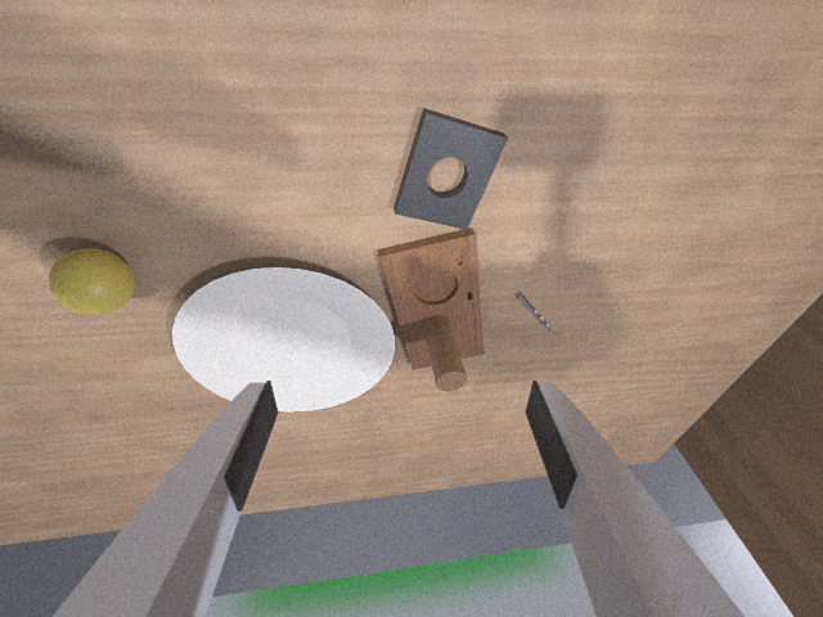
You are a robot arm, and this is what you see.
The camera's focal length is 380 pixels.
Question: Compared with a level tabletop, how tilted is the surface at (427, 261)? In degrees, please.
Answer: 0 deg

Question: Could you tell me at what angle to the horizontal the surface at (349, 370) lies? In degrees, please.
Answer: 21 deg

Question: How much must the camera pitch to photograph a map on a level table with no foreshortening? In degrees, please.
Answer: 43 deg

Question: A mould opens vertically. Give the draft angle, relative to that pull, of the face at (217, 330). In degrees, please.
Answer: 68 deg

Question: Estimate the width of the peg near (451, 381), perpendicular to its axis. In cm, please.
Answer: 2.6 cm

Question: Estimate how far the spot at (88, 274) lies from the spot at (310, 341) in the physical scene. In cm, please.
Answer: 16.8 cm

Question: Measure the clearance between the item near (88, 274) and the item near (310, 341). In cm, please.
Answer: 3.2 cm

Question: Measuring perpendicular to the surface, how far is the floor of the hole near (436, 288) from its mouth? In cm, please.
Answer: 0.5 cm

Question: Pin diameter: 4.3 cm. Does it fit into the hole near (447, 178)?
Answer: No

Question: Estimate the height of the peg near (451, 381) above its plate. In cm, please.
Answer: 6.5 cm

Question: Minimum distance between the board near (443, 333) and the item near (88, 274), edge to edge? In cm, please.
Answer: 17.6 cm

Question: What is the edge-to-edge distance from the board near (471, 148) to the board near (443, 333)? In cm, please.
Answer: 0.5 cm

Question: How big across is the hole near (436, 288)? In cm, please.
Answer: 3.8 cm

